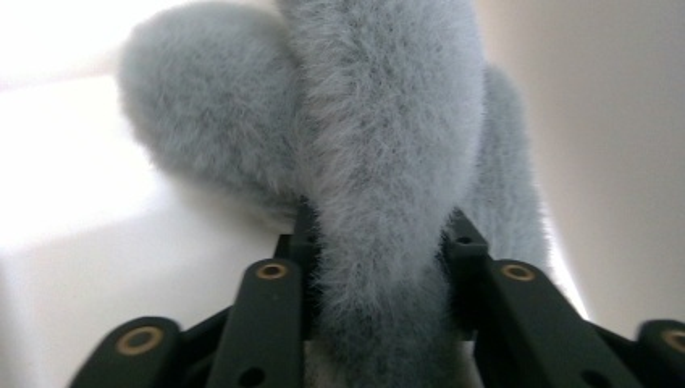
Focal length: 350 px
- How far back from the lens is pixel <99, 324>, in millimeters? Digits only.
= 123
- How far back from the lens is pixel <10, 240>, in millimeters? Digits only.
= 121
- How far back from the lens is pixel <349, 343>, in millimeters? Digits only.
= 78
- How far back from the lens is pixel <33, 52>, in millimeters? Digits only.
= 132
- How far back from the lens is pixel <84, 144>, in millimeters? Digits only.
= 131
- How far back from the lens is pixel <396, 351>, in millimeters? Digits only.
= 77
